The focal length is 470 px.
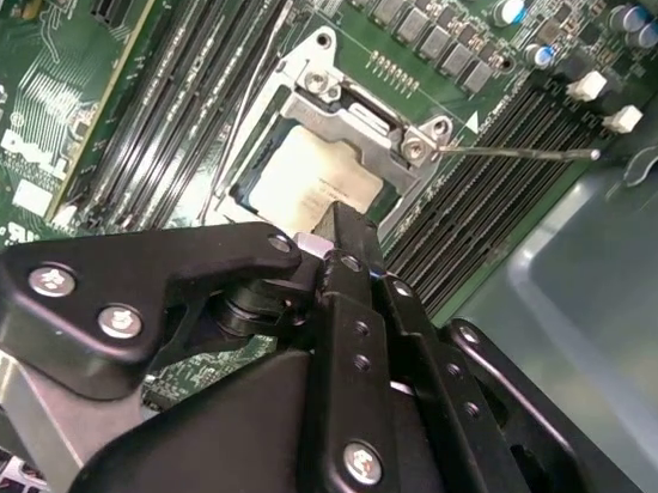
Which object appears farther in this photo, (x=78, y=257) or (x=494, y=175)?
(x=494, y=175)

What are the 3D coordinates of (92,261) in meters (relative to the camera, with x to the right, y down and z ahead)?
(-0.039, 0.002, 0.076)

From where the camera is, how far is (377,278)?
138 millimetres

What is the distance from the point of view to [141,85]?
17.4 centimetres

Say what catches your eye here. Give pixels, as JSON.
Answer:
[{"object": "thin retention lever", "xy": [530, 152]}]

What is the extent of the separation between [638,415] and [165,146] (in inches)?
7.18

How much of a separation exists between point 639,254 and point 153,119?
0.598 ft

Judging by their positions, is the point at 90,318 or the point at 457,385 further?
the point at 457,385

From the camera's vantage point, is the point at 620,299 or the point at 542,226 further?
the point at 542,226

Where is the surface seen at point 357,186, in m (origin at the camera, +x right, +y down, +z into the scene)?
(0.011, -0.024, 0.192)

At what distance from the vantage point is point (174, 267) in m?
0.086

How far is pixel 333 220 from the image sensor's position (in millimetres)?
158

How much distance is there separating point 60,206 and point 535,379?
0.182m

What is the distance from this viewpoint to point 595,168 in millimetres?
201

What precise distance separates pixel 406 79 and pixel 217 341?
0.127 m

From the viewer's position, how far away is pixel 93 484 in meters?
0.051

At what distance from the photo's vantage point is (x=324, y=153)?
0.610 ft

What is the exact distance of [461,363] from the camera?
0.101 m
